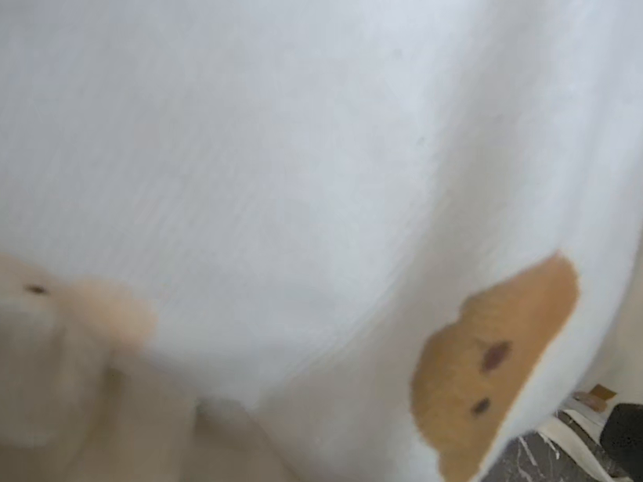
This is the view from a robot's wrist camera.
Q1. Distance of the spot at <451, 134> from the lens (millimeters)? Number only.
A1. 65

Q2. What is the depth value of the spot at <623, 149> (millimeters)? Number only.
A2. 80

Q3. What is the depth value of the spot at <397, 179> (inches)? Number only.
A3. 2.6

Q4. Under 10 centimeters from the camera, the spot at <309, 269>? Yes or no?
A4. yes

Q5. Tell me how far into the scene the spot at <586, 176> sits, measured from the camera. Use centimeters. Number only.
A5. 7.5

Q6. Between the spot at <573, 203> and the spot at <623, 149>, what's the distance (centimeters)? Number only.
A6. 1.3

